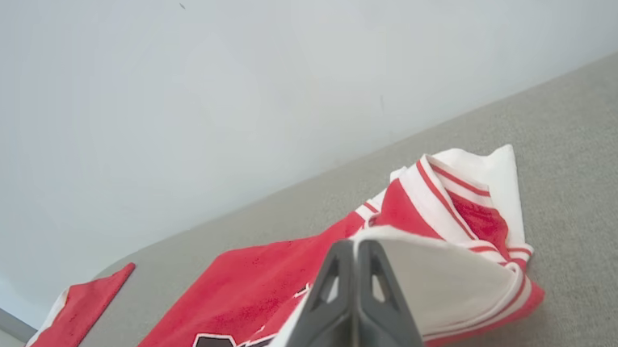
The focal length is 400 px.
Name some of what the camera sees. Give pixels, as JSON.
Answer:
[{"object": "white sleeve", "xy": [436, 276]}]

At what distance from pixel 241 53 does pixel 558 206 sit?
0.48 m

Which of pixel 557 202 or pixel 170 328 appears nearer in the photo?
pixel 557 202

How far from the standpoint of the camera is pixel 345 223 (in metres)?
0.33

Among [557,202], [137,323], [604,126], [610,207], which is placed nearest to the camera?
[610,207]

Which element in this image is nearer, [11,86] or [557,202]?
[557,202]

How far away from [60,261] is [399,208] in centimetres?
99.3

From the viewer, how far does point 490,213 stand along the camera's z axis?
22.8 centimetres

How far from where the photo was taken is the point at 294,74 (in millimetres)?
589

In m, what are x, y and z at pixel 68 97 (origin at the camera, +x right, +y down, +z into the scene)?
(-0.387, -0.122, 0.707)

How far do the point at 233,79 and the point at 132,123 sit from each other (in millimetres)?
207

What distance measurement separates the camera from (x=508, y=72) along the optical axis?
0.51m

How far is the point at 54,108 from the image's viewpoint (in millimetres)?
725

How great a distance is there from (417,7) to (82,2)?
459 millimetres

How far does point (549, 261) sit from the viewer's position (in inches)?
8.33

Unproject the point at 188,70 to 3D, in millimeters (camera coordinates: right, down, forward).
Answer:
(-174, -150, 626)

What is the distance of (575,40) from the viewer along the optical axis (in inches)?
18.33

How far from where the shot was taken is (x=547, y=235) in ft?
0.74
